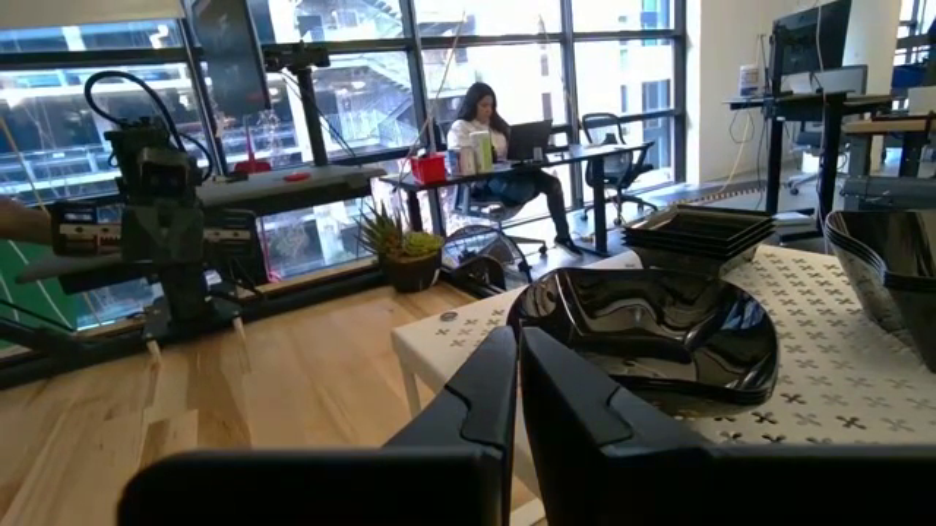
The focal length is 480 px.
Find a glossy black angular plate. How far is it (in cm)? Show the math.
Pixel: (674, 330)
Endpoints: (554, 272), (772, 387)
Apparent size = sqrt((772 - 554)^2 + (387 - 272)^2) = 246 px
True size: about 9.3 cm
Depth = focal length * true size / apparent size = 480 * 9.3 / 246 = 18.1 cm
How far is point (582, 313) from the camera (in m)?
0.187
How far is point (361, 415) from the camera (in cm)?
44.2
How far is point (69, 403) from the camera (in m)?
0.525
